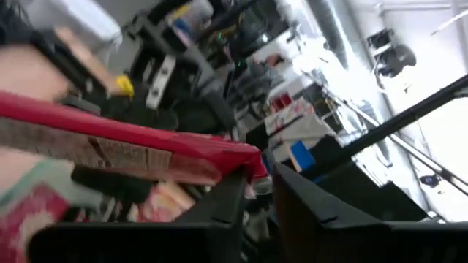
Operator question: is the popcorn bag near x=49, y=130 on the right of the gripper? no
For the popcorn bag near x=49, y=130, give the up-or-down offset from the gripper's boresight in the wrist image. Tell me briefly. Offset is 0.030 meters up.
